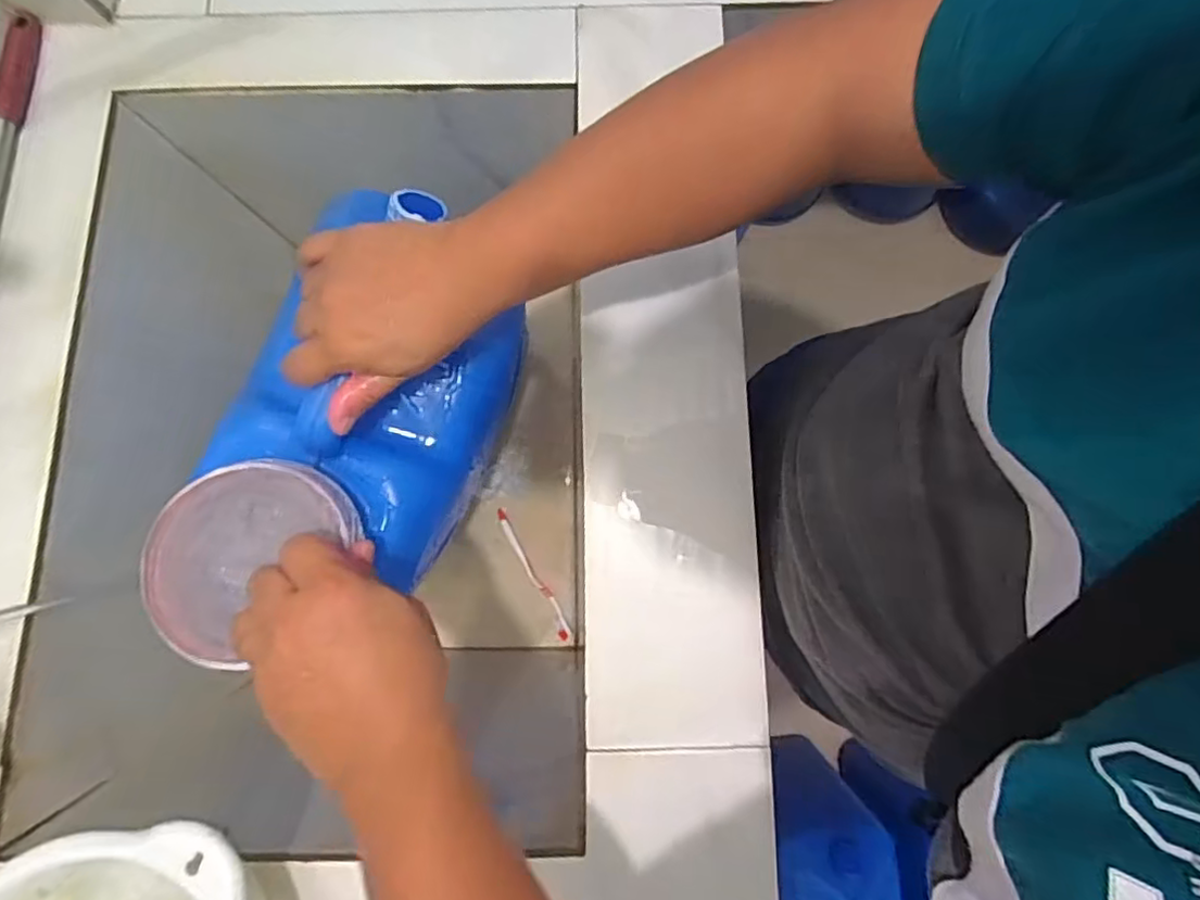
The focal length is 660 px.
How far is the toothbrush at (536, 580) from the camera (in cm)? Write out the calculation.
Opposite edges: (500, 507), (571, 645)
Physical span across the line of sight ≈ 20.6 cm
Span in pixels = √((571 - 500)² + (645 - 507)²) = 155 px
Distance = focal length · physical span / span in pixels = 660 · 20.6 / 155 = 87.7 cm
